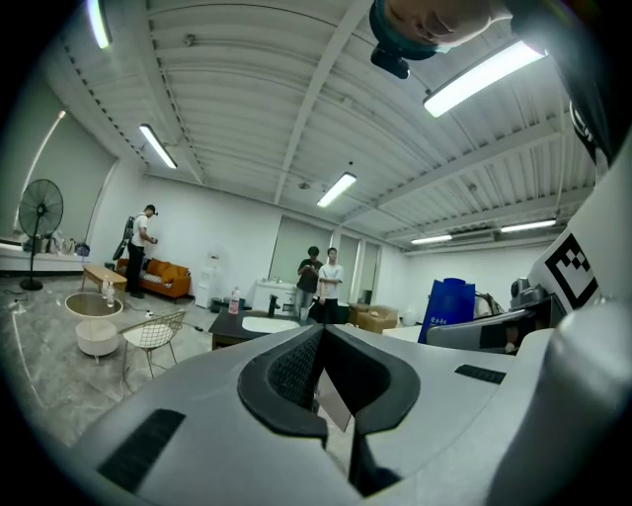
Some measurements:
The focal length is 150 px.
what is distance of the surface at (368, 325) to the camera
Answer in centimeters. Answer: Looks like 281.2 centimeters.
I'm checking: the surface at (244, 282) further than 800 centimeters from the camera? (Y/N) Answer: N
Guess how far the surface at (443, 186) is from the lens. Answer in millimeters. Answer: Maybe 1858 millimeters.
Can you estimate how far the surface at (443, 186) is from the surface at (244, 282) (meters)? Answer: The distance is about 4.329 meters.
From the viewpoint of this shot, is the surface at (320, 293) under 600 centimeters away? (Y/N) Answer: Y
